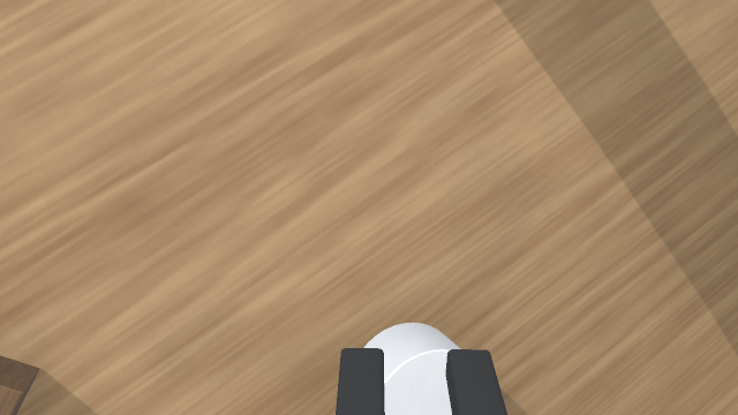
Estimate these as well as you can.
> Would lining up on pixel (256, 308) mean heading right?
No
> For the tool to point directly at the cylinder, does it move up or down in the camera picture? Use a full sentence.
To point right at the cylinder, the image-frame shift for the gripper is down.
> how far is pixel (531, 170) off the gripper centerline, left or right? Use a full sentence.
The side-to-side move that centers the gripper on pixel (531, 170) is 7.3 cm right.
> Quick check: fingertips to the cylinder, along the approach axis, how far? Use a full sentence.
Looking down the gripper's axis, the fingertips are behind the cylinder by 8.7 cm.
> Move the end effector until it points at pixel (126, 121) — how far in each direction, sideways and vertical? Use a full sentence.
To face pixel (126, 121) head-on, the hand should translate 11.3 cm left and 2.1 cm up.
